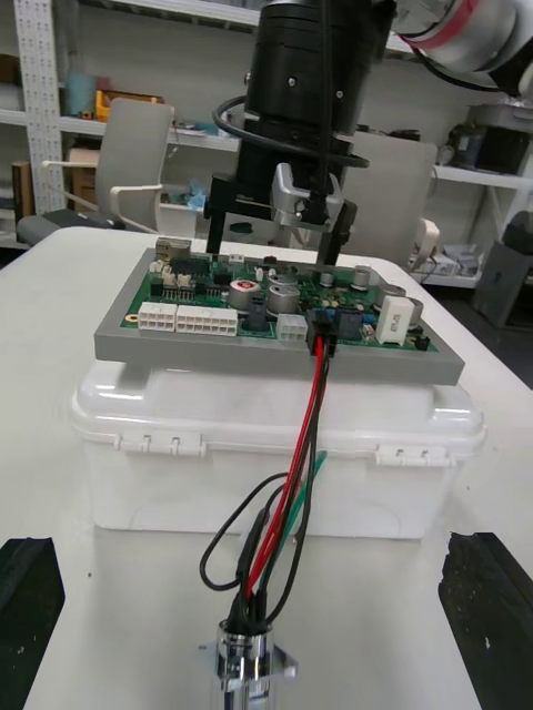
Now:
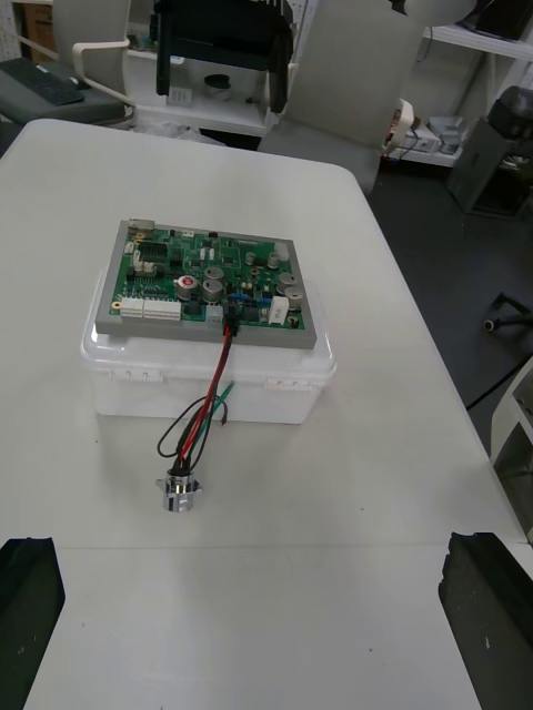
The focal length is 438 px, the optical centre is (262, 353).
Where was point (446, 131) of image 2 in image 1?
[462, 256]
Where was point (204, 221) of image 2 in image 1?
hidden
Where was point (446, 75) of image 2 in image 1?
[453, 210]
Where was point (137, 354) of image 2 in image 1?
[162, 403]
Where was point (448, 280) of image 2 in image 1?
hidden
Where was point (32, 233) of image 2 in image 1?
[42, 311]
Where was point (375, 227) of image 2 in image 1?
[438, 308]
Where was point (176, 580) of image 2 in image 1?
out of view
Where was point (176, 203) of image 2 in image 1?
hidden
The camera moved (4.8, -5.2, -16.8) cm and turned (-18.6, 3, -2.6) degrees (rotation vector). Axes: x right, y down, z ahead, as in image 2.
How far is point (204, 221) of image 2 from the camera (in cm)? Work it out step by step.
Same point in image 1: hidden, so can't triangulate
Depth ≈ 76.5 cm
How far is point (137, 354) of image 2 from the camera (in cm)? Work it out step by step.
Same point in image 1: (162, 403)
Lens distortion: small
With the camera's turn undone = (162, 403) rotated by (18.6, -3, 2.6) degrees = (136, 254)
Shift in y = 254 − 354 = -100 px
Pixels from centre = 254 − 353 = -99 px
Depth = (focal length × move down − pixels from centre × move ahead) / shift = (438 × (-5.2) − (-99) × (-16.8)) / (-100) = (-2277.6 − 1663.2) / (-100) = -3940.8 / (-100) = 39.4 cm
